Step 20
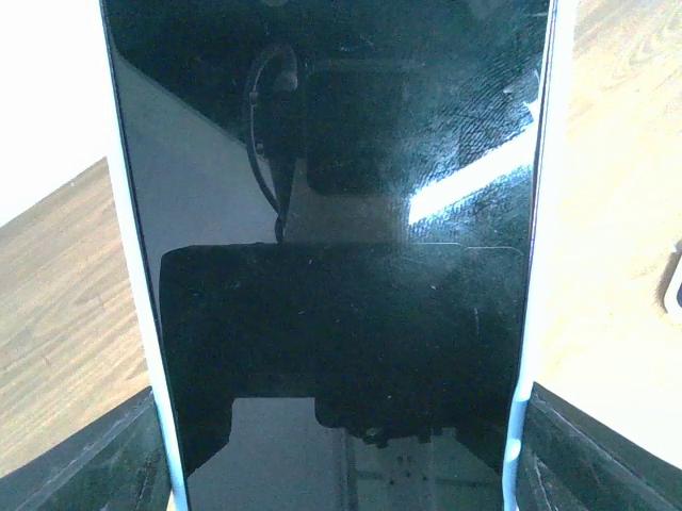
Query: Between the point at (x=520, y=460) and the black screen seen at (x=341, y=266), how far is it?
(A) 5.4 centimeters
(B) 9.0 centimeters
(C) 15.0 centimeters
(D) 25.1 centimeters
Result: A
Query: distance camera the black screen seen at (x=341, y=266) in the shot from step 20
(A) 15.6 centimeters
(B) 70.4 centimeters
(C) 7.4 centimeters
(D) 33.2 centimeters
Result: C
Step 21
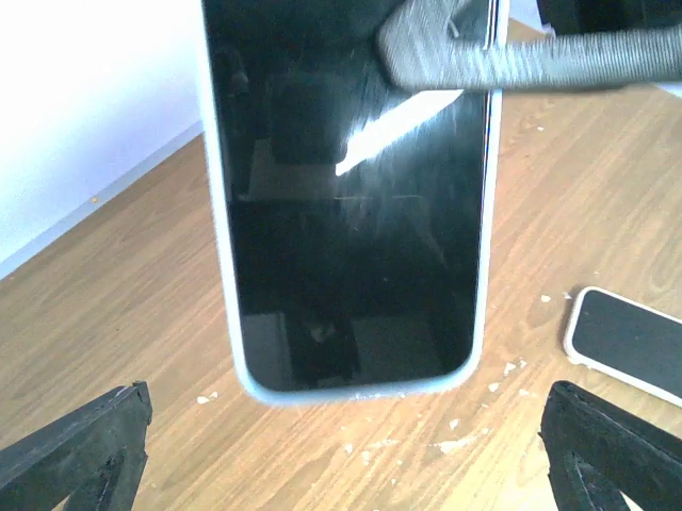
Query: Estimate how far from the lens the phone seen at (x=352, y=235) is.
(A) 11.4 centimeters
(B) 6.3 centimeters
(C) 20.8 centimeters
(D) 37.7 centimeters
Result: A
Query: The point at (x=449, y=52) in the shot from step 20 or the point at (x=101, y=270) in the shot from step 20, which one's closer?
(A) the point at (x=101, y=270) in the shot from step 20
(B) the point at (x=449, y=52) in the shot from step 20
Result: B
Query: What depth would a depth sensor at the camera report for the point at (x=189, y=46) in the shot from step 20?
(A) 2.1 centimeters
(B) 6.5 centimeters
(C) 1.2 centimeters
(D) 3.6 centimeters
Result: B
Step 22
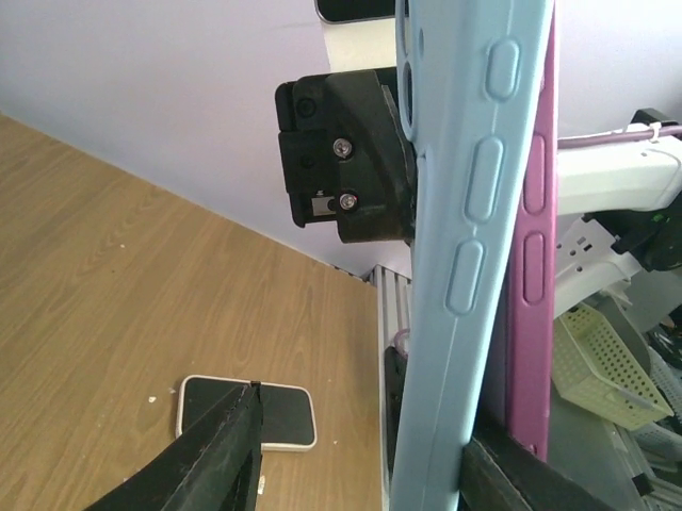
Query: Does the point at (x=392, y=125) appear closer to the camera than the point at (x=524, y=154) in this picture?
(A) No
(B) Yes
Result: A
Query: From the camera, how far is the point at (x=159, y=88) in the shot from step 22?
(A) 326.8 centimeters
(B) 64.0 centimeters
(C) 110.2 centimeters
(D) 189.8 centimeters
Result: B
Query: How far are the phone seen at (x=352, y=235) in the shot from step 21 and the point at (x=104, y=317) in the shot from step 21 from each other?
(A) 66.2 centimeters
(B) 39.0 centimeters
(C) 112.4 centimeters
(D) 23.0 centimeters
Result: B
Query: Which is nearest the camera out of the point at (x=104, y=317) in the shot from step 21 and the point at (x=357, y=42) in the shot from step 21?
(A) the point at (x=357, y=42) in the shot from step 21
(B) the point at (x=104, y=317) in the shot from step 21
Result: A
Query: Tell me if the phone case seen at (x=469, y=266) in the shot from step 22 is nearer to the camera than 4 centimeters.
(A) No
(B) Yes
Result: A
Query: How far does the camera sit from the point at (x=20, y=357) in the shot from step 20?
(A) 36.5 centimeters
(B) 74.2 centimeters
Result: A
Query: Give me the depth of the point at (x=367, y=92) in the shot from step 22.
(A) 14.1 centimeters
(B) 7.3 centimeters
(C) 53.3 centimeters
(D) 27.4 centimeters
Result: A
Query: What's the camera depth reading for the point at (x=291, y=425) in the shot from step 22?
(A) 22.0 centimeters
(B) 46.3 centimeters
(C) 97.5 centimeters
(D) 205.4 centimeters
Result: B
